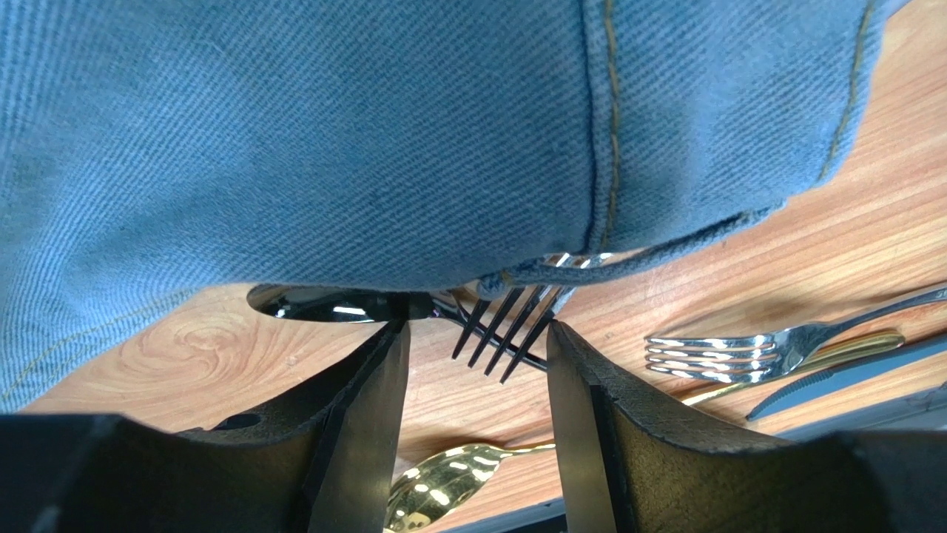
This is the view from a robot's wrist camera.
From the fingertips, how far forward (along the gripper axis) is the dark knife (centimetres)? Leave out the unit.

0.7

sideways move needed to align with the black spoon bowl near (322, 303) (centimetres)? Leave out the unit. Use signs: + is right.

-4.4

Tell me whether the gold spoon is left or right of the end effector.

left

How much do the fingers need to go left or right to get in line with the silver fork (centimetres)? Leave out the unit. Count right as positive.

8.6

